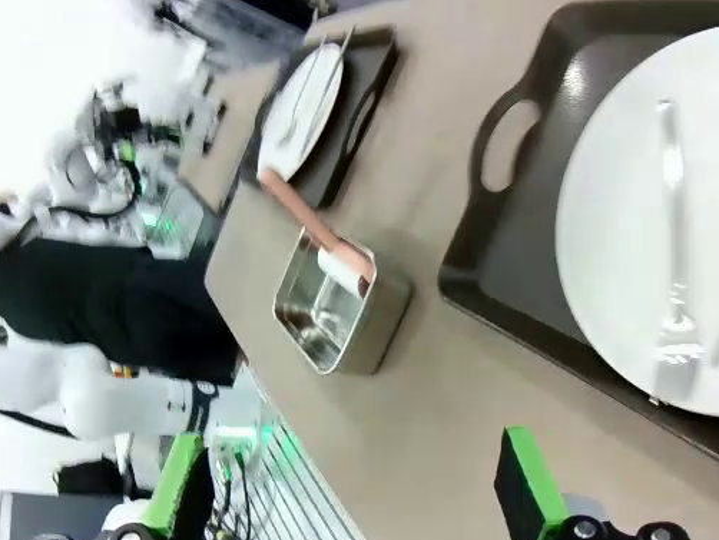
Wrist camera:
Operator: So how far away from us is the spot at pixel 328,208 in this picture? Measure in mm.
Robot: The depth is 698 mm.
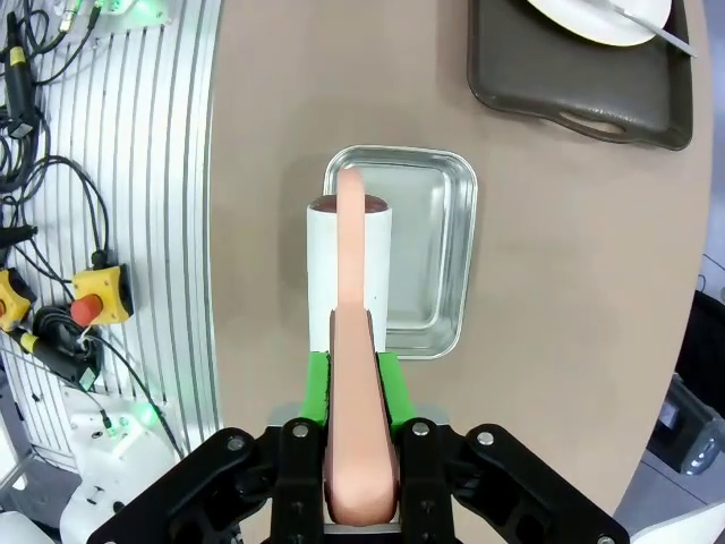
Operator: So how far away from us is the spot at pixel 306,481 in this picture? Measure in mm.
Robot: The depth is 87 mm.
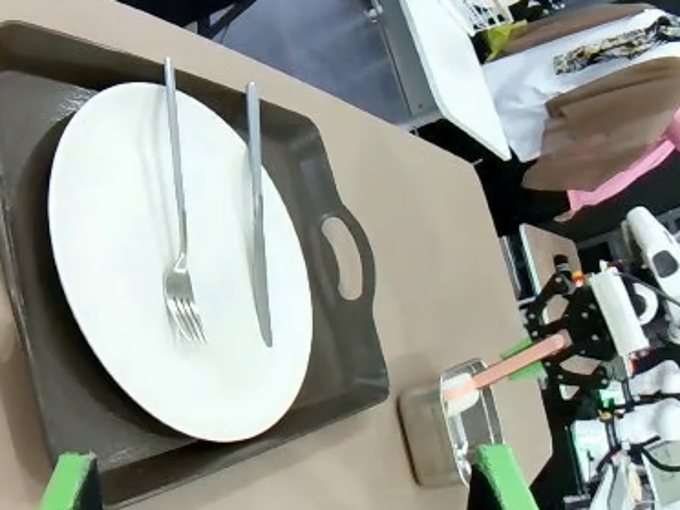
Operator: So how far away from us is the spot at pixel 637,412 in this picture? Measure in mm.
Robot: The depth is 2069 mm.
